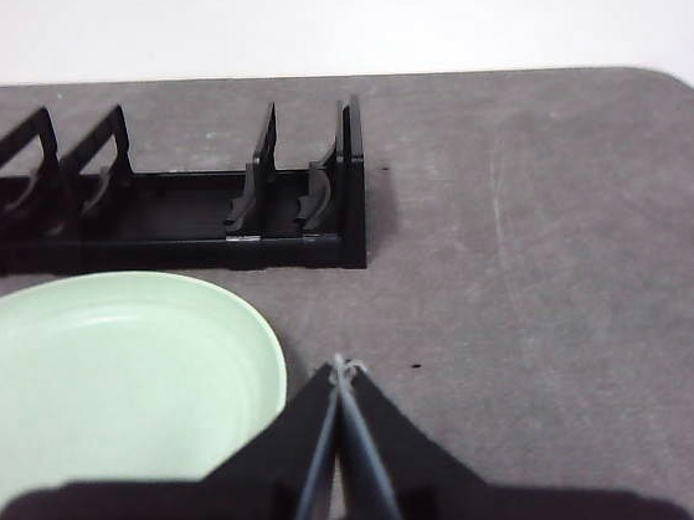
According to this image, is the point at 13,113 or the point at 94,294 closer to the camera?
the point at 94,294

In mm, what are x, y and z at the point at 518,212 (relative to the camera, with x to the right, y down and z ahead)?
(129, -36, 424)

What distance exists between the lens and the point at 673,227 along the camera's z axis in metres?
0.399

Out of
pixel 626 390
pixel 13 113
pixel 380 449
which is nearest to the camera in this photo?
pixel 380 449

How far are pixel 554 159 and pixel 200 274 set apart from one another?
0.325 m

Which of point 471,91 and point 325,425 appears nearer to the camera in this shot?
point 325,425

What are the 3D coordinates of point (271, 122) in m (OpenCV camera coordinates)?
(-0.057, -0.104, 0.425)

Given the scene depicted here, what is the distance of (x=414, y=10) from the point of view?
0.685 m

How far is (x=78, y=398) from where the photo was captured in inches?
10.99

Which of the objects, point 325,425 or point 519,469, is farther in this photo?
point 519,469

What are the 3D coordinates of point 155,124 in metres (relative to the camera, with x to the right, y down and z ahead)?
(-0.203, -0.144, 0.597)

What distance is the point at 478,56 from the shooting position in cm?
71.4

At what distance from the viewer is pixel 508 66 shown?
0.720m

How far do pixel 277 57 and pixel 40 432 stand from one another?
0.568 m

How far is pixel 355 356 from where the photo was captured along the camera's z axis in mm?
302

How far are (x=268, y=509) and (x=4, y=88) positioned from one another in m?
0.815

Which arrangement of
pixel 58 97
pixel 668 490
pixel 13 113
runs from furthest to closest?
pixel 58 97, pixel 13 113, pixel 668 490

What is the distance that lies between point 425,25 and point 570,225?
1.296 feet

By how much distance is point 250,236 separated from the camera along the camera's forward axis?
369 mm

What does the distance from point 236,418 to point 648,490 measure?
0.599 feet

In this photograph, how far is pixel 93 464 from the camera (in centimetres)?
24.7

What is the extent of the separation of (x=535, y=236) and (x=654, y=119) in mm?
276

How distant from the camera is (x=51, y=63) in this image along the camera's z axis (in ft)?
2.337
